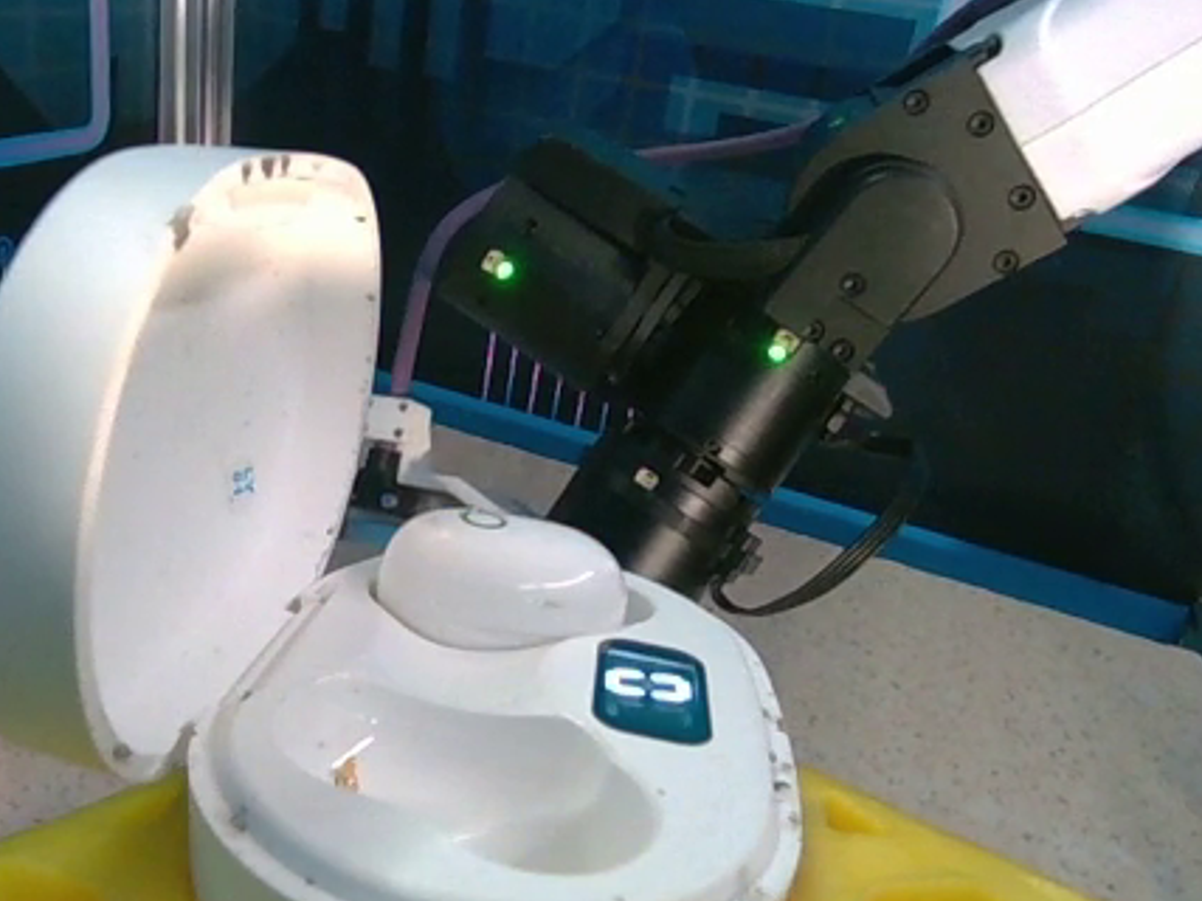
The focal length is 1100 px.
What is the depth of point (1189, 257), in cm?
59.7
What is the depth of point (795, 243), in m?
0.30
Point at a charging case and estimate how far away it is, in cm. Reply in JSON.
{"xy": [496, 803], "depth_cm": 6.5}
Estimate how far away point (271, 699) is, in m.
0.07
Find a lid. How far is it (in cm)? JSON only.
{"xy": [173, 373], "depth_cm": 7.7}
